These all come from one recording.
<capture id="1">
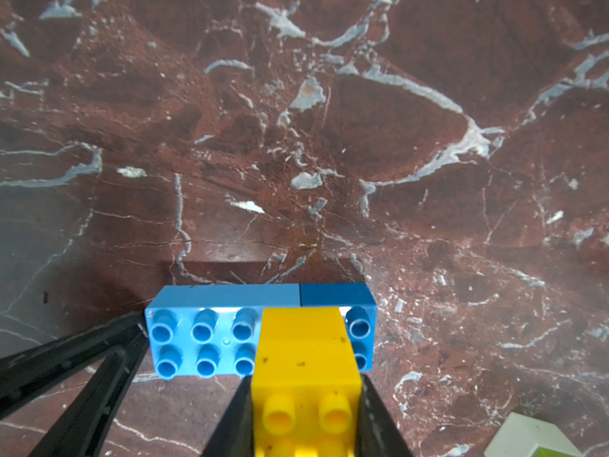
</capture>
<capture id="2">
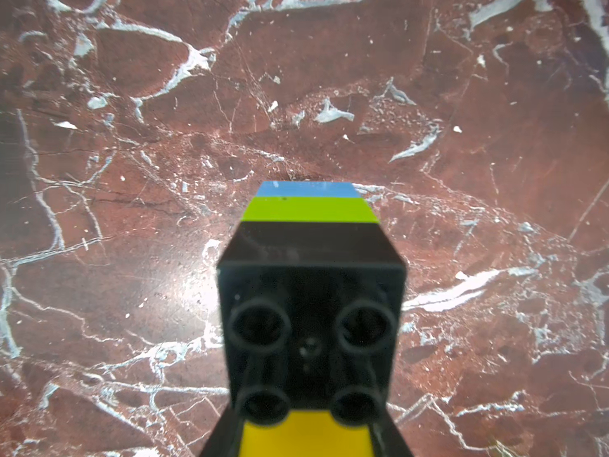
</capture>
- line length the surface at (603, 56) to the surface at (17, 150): 39.5 centimeters
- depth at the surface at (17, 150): 19.5 centimeters
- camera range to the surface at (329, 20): 17.4 centimeters
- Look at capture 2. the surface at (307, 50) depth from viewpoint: 17.8 centimeters
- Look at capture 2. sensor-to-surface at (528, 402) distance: 24.1 centimeters
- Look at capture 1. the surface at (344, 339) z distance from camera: 9.7 centimeters
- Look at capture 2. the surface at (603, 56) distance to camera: 17.7 centimeters
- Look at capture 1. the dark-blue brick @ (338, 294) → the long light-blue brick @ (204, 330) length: 5.9 centimeters
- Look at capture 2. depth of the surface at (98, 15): 17.4 centimeters
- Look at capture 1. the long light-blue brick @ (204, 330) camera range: 11.8 centimeters
